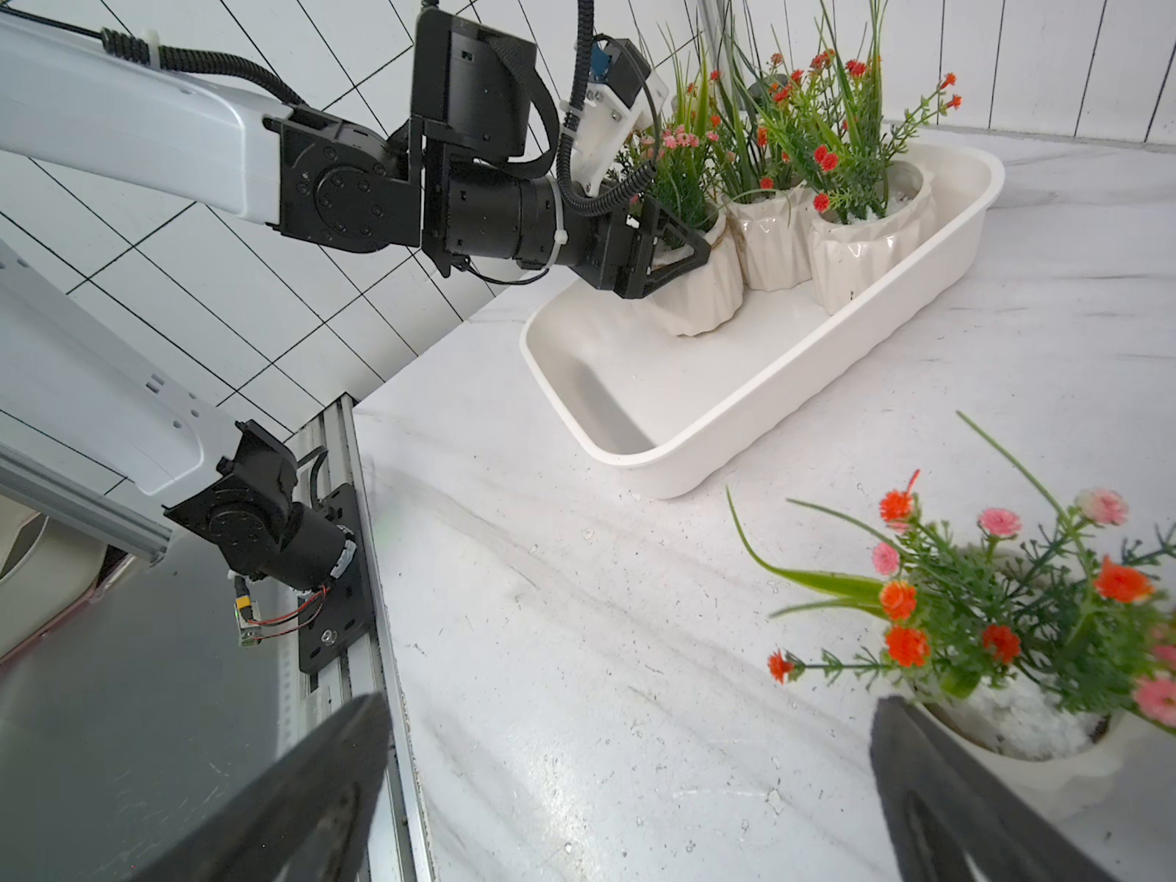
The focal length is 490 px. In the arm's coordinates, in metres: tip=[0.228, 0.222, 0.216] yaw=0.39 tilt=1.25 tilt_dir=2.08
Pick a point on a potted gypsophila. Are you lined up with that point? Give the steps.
Potted gypsophila: pixel (1026, 748)
Going straight down, the gripper lands at: (777, 855)
Gap right in the picture ≈ 0.097 m
Gap up in the picture ≈ 0.017 m
Picture right, in the arm's axes = (cos(yaw), sin(yaw)) = (cos(0.39), sin(0.39)) = (0.925, 0.380)
Picture up, in the arm's axes = (-sin(yaw), cos(yaw)) = (-0.380, 0.925)
Move = gap right · picture right + gap up · picture up = 0.097 · (0.925, 0.380) + 0.017 · (-0.380, 0.925) = (0.083, 0.053) m
New position = tip + move = (0.228, 0.222) + (0.083, 0.053) = (0.311, 0.275) m
Distance to move = √(0.083² + 0.053²) = 0.098 m
Lined up (within 0.02 m)? 0.098 ≥ 0.02, so no
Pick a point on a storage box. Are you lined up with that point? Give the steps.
Storage box: pixel (704, 465)
Going straight down, the gripper lands at: (777, 855)
Gap right in the picture ≈ -0.007 m
Gap up in the picture ≈ 0.206 m
Picture right, in the arm's axes = (cos(yaw), sin(yaw)) = (cos(0.39), sin(0.39)) = (0.925, 0.380)
Picture up, in the arm's axes = (-sin(yaw), cos(yaw)) = (-0.380, 0.925)
Move = gap right · picture right + gap up · picture up = -0.007 · (0.925, 0.380) + 0.206 · (-0.380, 0.925) = (-0.085, 0.188) m
New position = tip + move = (0.228, 0.222) + (-0.085, 0.188) = (0.143, 0.410) m
Distance to move = √((-0.085)² + 0.188²) = 0.206 m
Lined up (within 0.02 m)? 0.206 ≥ 0.02, so no
